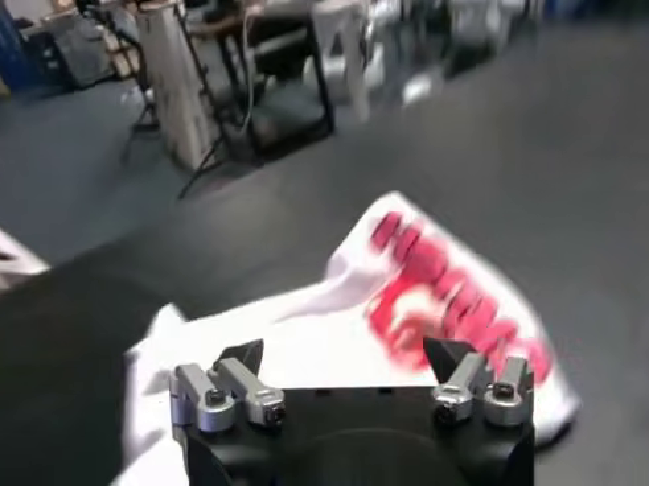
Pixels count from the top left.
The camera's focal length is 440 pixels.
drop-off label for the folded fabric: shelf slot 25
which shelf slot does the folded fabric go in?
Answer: It goes in shelf slot 25.
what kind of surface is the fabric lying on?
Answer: It's on a smooth, dark grey or black surface.
Estimate the camera's range to the point at (0, 429). Tell me briefly.
Answer: Approximately 35.4 cm.
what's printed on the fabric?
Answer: It has a row of blurry pink lettering-like shapes beside a red graphic.
The point at (555, 295) from the point at (406, 287), distance? Tell me briefly.
Answer: About 12.3 cm.
How far away from the viewer does the shirt at pixel (341, 317) sit? Tell me briefly.
Answer: Depth: 33.1 cm.
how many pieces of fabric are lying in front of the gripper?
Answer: just one
